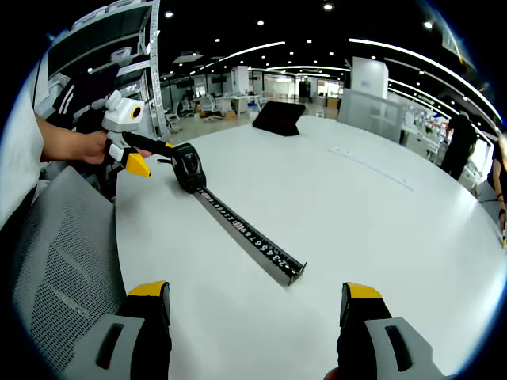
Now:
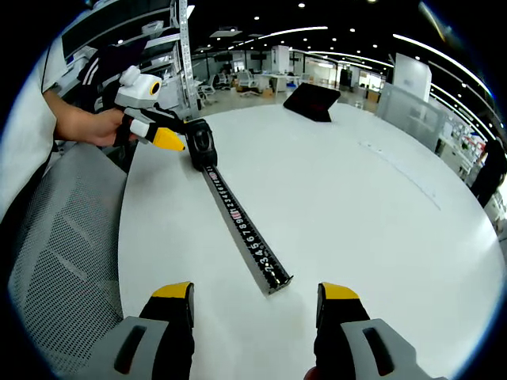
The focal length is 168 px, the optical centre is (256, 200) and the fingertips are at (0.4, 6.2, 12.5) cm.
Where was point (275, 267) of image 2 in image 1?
[287, 261]
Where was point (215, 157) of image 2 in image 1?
[203, 178]
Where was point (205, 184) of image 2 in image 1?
[199, 204]
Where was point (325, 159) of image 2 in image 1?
[303, 167]
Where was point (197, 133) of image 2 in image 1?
[186, 156]
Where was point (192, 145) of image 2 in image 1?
[181, 168]
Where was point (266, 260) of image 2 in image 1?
[278, 257]
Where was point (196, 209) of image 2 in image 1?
[197, 226]
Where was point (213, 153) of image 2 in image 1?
[201, 176]
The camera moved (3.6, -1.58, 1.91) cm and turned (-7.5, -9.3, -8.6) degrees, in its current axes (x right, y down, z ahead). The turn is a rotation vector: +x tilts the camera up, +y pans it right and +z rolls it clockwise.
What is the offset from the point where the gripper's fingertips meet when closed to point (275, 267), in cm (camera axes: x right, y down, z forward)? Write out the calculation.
Same point in image 1: (287, 261)
Lens distortion: small
With the camera's turn undone = (287, 261) rotated by (7.5, 9.3, 8.6) degrees = (306, 245)
Shift in x = 306 - 275 = 31 px
Pixels from centre = 306 - 256 = 50 px
Depth = (focal length * move right - pixels from centre * move ahead) / shift = (168 * 3.6 - 50 * 1.91) / 31 = (604.8 - 95.5) / 31 = 509.3 / 31 = 16.4 cm
Right of the camera ≈ 2.0 cm
Down from the camera ≈ 7.0 cm
Offset = (right, down, depth) - fingertips = (2.0, 7.0, 16.4) - (0.4, 6.2, 12.5) = (1.6, 0.8, 3.9) cm
Between the fingers? no
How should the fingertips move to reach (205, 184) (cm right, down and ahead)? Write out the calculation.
Same point in image 1: (199, 204)
Lens distortion: small
With the camera's turn undone = (199, 204) rotated by (7.5, 9.3, 8.6) degrees = (229, 176)
Shift in x = 229 - 205 = 24 px
Pixels from centre = 229 - 256 = -27 px
Depth = (focal length * move right - pixels from centre * move ahead) / shift = (168 * 3.6 - (-27) * 1.91) / 24 = (604.8 - (-51.57)) / 24 = 656.37 / 24 = 27.3 cm
Right of the camera ≈ -8.6 cm
Down from the camera ≈ -2.7 cm
Offset = (right, down, depth) - fingertips = (-8.6, -2.7, 27.3) - (0.4, 6.2, 12.5) = (-9.0, -8.9, 14.8) cm
Between the fingers? no
